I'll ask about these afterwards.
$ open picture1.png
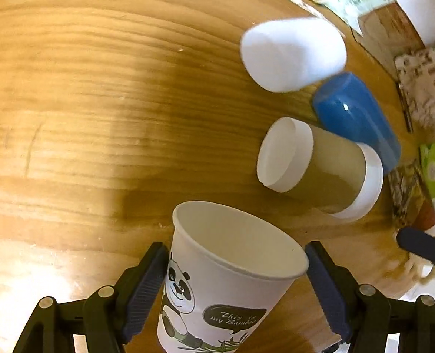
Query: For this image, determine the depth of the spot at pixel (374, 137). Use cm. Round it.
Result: 17 cm
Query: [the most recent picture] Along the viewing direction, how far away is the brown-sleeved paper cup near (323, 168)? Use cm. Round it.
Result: 13 cm
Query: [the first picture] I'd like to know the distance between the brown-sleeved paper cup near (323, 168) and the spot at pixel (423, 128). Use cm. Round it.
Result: 51 cm
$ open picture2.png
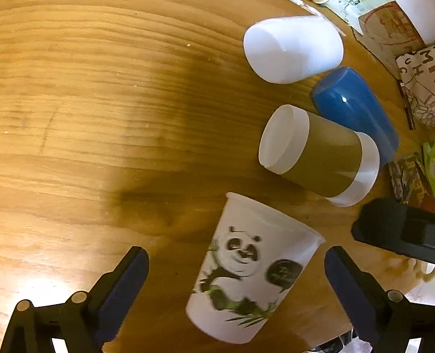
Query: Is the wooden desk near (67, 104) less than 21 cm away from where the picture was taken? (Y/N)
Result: Y
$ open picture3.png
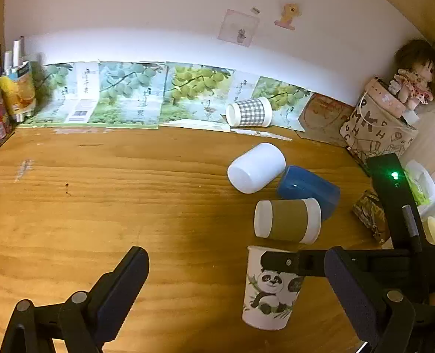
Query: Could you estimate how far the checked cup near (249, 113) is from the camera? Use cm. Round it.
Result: 46 cm
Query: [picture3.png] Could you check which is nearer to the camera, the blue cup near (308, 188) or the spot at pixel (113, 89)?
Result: The blue cup near (308, 188)
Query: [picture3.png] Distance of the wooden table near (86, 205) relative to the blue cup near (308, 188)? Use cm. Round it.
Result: 34 cm
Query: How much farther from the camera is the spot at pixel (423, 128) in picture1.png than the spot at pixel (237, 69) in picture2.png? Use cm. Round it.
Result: 19 cm
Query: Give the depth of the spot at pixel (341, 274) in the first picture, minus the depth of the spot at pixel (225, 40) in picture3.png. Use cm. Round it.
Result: -33 cm
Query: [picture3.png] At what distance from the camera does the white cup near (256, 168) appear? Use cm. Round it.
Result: 34 cm
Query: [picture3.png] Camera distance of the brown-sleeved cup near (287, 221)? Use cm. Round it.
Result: 28 cm
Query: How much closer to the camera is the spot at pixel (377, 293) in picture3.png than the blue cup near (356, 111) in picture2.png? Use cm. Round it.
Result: 11 cm
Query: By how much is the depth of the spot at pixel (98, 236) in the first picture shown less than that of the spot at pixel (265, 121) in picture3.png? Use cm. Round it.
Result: 35 cm
